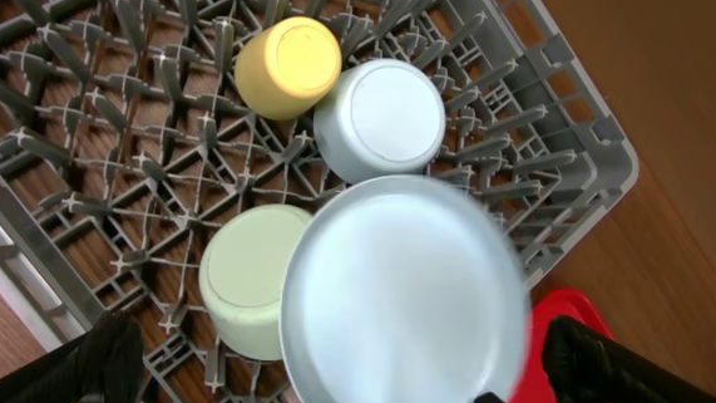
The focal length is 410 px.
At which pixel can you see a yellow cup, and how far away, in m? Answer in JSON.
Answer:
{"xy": [289, 65], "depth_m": 0.282}

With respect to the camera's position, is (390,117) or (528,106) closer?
(390,117)

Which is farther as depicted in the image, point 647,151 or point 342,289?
point 647,151

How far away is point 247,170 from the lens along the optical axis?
365 millimetres

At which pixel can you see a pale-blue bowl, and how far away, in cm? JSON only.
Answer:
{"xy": [379, 117], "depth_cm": 33.6}

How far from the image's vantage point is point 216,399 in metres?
0.359

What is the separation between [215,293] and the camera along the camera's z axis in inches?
11.10

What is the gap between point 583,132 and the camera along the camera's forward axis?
434 mm

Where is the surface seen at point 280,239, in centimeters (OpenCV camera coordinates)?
(-5.7, 2.8, 29.8)

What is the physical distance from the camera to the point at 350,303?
23.0cm

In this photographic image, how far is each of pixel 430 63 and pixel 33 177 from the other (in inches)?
15.91

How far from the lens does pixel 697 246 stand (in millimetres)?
566

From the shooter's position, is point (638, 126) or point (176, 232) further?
point (638, 126)

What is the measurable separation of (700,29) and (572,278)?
1.407 ft

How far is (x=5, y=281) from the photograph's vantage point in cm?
25.1

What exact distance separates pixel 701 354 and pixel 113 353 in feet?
2.320

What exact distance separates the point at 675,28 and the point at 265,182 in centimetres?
61.7

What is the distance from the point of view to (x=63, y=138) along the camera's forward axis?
348 mm

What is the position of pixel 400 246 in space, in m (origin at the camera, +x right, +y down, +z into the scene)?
(0.025, 0.026, 0.241)
